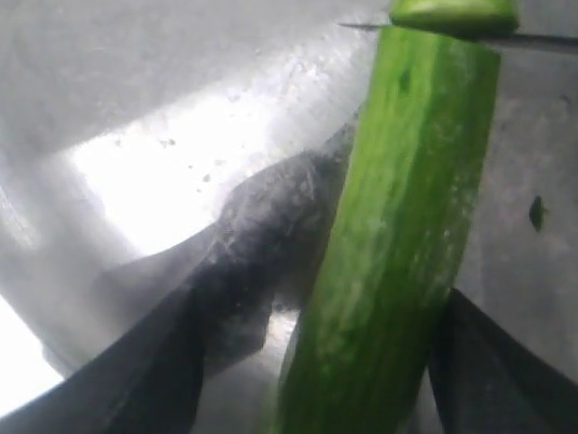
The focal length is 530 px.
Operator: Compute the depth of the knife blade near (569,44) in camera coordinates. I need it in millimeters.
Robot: 115 mm
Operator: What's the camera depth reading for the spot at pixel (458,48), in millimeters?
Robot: 93 mm
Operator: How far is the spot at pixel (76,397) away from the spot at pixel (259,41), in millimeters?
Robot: 82 mm
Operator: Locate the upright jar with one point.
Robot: This image doesn't seem to have an upright jar in it.
